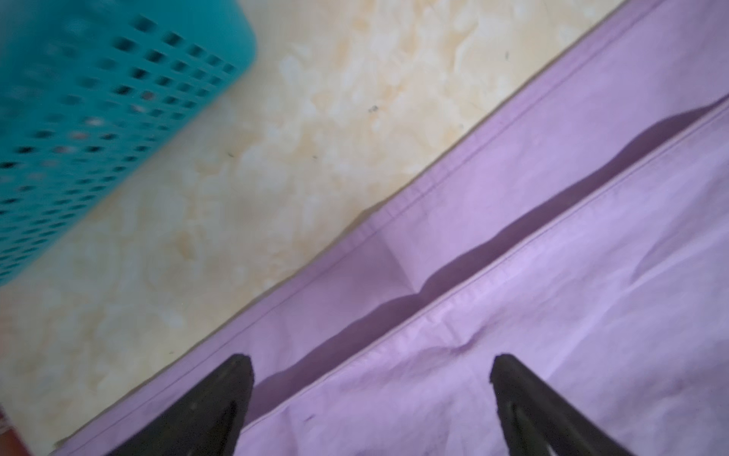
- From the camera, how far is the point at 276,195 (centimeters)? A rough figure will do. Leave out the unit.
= 16
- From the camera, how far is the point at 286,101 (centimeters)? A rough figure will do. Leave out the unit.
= 16
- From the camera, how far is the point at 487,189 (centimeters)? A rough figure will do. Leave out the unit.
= 14
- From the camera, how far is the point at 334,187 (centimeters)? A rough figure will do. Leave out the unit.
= 16
